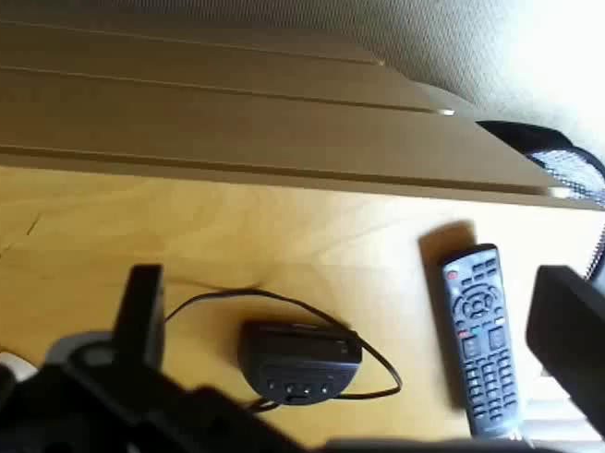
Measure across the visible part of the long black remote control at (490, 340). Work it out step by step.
True span: about 4.6 cm
Endpoints: (456, 346), (510, 337)
Span in pixels = sqrt((510 - 456)^2 + (346 - 337)^2) = 55 px
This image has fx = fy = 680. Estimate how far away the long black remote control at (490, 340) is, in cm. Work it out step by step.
Distance from the camera = focal length * true span / span in pixels = 680 * 4.6 / 55 = 56.9 cm
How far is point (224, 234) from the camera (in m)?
0.517
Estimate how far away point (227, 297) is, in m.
0.544
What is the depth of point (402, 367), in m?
0.603
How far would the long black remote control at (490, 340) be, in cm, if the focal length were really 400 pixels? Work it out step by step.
Distance from the camera = focal length * true span / span in pixels = 400 * 4.6 / 55 = 33.5 cm
